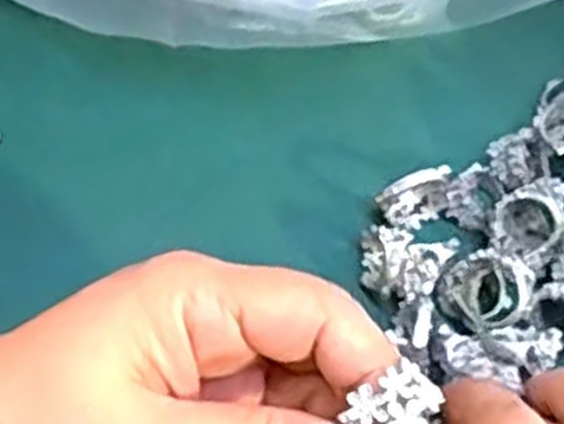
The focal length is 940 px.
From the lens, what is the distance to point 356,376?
223mm

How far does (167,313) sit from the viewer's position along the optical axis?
0.733 ft

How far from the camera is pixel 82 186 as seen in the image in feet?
1.131

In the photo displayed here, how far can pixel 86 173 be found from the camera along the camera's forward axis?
1.139 feet

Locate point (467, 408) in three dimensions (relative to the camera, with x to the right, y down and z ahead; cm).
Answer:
(4.8, 5.1, 25.7)

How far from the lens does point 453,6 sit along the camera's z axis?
347 mm

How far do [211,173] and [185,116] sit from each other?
0.027 metres

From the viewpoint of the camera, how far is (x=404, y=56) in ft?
1.261

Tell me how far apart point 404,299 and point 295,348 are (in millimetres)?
102

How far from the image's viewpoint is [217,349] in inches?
8.96

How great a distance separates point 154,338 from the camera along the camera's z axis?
0.222m

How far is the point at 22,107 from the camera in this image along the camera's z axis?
14.07 inches

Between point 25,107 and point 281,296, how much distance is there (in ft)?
0.584

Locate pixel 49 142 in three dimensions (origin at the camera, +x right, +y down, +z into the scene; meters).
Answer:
(-0.089, -0.027, 0.353)

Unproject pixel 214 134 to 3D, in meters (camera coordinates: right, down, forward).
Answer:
(-0.026, -0.030, 0.358)

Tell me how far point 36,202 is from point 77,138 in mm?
31
